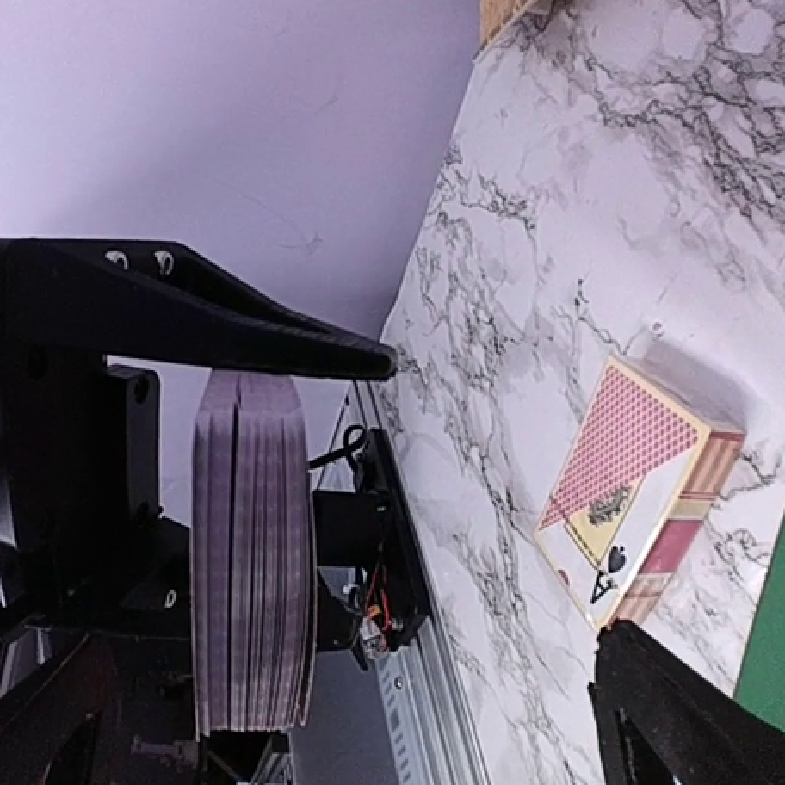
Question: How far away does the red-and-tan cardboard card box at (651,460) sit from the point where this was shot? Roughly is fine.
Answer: 0.19m

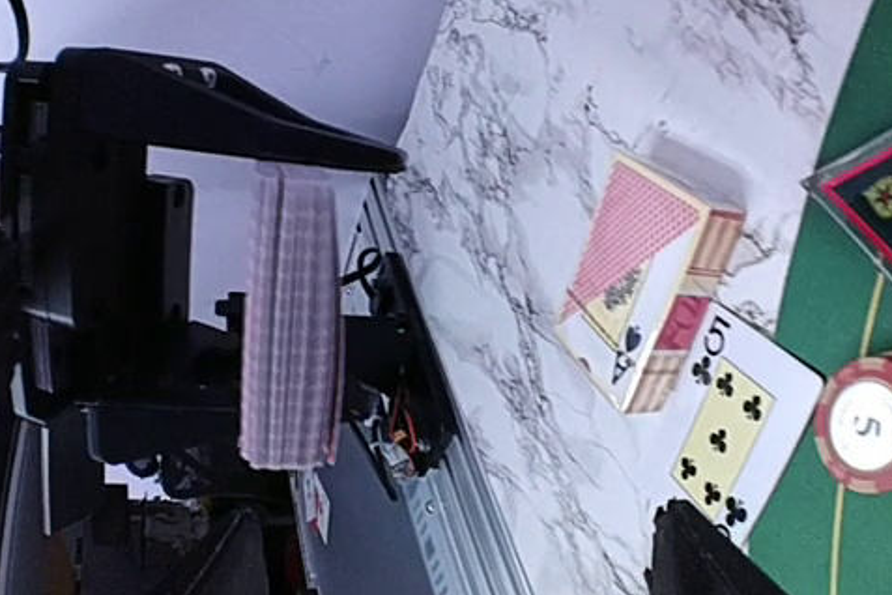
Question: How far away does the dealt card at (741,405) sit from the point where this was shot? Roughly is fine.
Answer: 0.21m

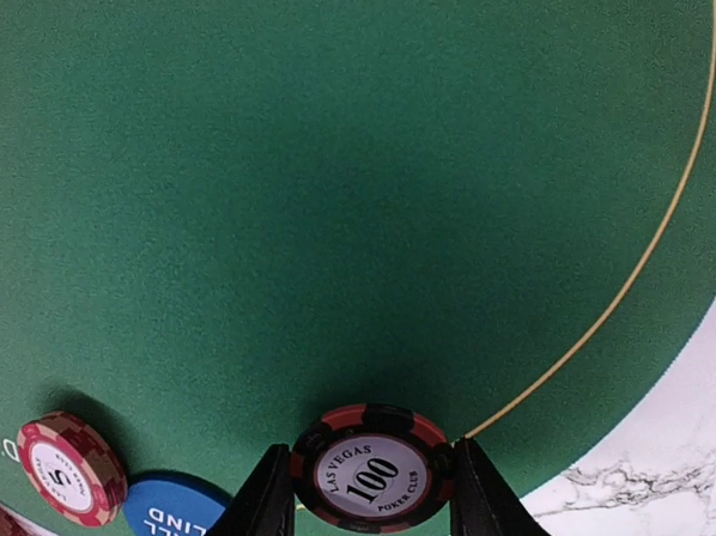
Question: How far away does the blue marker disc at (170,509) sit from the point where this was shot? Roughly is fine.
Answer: 0.11m

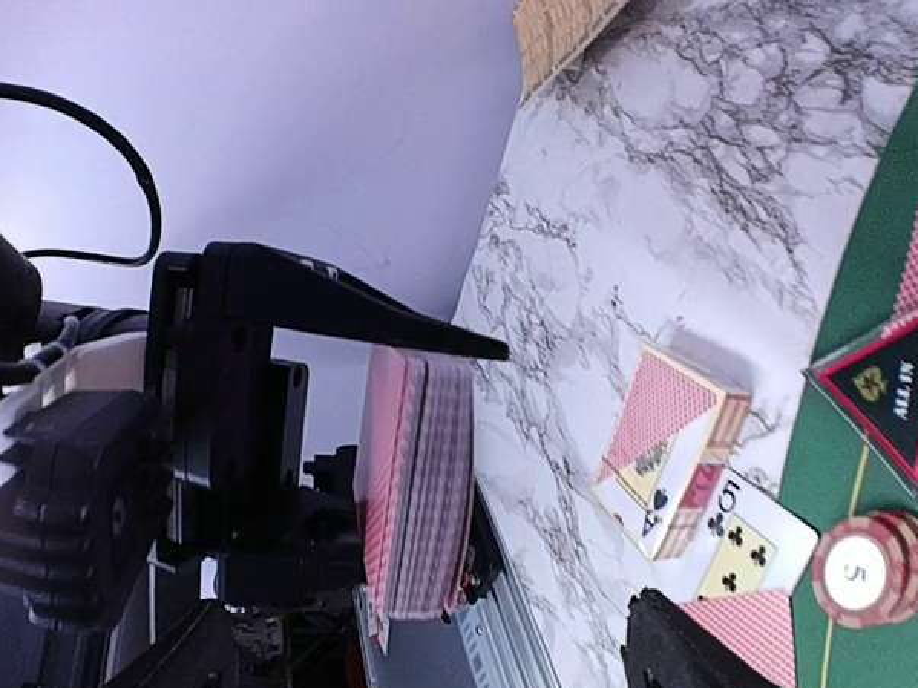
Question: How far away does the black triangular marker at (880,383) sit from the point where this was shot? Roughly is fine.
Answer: 0.14m

